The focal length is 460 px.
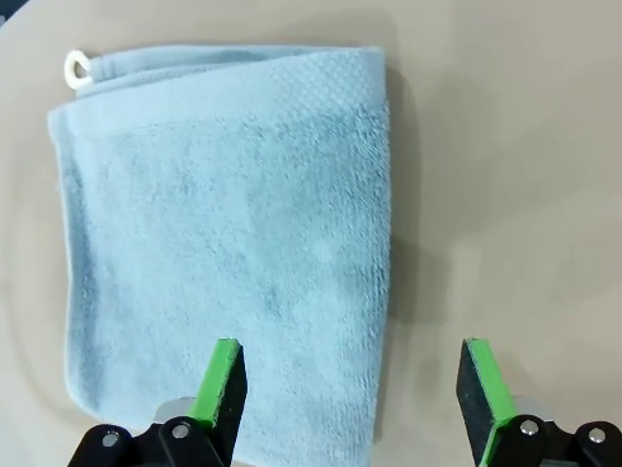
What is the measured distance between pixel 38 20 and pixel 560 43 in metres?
0.282

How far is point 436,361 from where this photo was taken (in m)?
0.182

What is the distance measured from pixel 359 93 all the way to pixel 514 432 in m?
0.114

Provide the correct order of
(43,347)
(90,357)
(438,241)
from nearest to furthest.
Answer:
(438,241), (90,357), (43,347)

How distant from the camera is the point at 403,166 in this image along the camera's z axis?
6.59 inches

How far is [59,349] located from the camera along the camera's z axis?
0.298 meters

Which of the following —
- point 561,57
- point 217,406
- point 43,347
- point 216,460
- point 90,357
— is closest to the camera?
point 216,460

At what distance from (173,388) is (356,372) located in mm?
112

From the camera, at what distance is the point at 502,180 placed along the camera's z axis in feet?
0.505

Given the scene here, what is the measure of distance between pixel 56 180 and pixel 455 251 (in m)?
0.229

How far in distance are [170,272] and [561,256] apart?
177 millimetres

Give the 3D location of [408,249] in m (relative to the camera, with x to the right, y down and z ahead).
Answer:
(0.037, 0.006, 0.175)

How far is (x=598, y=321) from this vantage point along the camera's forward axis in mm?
150

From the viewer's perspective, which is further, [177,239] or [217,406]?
[177,239]

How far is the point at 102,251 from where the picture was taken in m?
0.242

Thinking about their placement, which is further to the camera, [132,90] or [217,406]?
[132,90]

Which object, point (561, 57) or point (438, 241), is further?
point (438, 241)

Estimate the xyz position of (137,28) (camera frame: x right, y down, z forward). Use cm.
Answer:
(-8.7, -10.0, 20.0)

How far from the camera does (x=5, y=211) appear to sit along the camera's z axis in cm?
28.5

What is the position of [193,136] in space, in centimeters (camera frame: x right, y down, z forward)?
(-5.1, -4.2, 19.2)

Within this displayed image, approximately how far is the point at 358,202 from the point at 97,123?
14.3cm

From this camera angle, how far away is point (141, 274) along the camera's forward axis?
23.2 centimetres

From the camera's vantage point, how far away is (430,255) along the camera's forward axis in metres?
0.171
